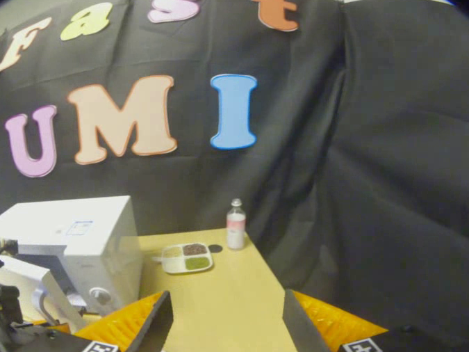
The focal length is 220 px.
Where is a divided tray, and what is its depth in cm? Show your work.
Pixel: (187, 257)
Endpoints: (158, 261), (212, 256)
Span in pixels = √((212 − 158)² + (261 − 256)²) = 54 px
Actual span ≈ 17.9 cm
Distance from the camera = focal length × actual span ÷ span in pixels = 220 × 17.9 ÷ 54 = 72.9 cm
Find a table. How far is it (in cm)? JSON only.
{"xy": [228, 321], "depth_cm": 46.3}
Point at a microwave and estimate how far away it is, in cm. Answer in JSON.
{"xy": [81, 245], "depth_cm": 34.0}
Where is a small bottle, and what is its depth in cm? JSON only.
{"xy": [235, 224], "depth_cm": 72.4}
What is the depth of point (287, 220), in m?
0.994
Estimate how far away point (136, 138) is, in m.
0.676
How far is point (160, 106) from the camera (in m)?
0.651
